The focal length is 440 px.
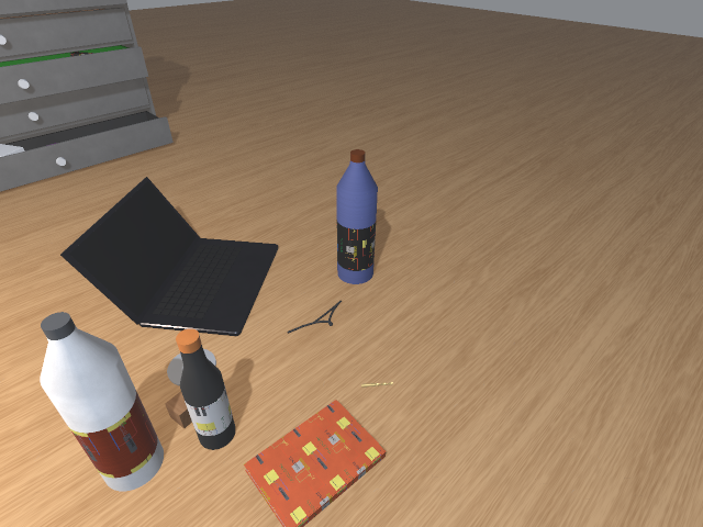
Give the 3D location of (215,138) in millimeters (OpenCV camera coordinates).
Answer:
(-540, -496, 1749)

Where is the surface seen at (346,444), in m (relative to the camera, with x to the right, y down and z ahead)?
(-0.008, 0.288, 0.701)

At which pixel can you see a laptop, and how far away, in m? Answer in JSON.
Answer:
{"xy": [169, 267], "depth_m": 1.041}

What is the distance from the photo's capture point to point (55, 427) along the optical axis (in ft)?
2.419

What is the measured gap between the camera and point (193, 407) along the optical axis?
641 millimetres

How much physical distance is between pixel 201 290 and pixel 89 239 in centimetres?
24.5

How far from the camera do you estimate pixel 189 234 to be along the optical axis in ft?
3.735

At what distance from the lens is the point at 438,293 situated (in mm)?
1018

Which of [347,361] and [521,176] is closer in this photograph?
[347,361]

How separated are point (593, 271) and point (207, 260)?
3.144 ft

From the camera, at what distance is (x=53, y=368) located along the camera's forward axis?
20.07 inches

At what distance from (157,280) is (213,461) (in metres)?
0.465

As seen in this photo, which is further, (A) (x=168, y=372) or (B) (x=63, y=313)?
(A) (x=168, y=372)

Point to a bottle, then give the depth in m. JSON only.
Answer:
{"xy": [99, 404], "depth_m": 0.542}

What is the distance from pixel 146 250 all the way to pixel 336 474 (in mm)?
655

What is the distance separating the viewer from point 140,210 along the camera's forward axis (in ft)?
3.350

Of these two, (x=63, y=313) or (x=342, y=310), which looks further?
(x=342, y=310)

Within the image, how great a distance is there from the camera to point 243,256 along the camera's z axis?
1106 millimetres

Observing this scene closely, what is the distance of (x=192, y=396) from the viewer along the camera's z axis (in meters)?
0.625
